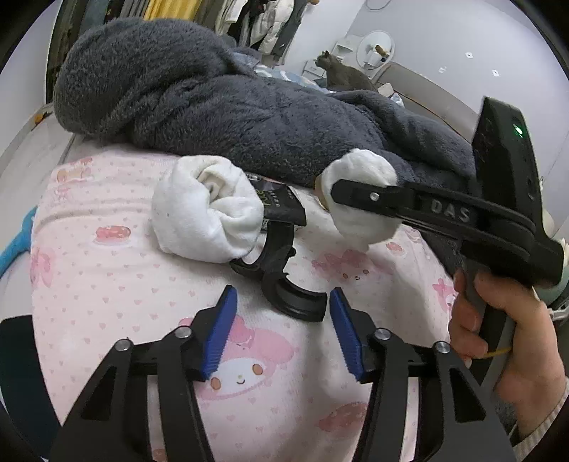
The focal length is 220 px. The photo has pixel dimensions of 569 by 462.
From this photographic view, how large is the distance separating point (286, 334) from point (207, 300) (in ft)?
0.160

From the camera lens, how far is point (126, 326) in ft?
0.279

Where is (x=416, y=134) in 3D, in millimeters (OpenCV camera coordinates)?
(233, -177, 299)

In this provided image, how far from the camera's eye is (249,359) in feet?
0.324

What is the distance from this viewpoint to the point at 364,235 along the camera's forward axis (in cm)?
15.2

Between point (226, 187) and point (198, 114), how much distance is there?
11.7 centimetres

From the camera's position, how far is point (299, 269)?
6.31 inches

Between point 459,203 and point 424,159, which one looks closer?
point 459,203

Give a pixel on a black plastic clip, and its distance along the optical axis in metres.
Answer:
(285, 284), 0.131 metres

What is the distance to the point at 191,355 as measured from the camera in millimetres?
65

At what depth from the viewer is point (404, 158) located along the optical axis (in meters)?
0.333

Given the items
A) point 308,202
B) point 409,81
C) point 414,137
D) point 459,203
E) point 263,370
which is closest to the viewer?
point 459,203

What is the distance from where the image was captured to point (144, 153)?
17.6cm

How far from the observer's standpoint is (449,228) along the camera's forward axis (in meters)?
0.078

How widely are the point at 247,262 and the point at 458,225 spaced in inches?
4.98

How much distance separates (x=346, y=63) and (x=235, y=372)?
2.708 meters

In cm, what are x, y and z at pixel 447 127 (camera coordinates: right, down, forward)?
(29.7, -19.4, 27.4)

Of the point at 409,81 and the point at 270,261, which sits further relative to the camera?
the point at 409,81

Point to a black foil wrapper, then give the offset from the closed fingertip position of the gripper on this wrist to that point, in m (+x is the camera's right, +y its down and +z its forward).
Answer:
(281, 206), offset (-0.001, -0.059, 0.050)

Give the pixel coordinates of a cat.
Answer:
(341, 75)
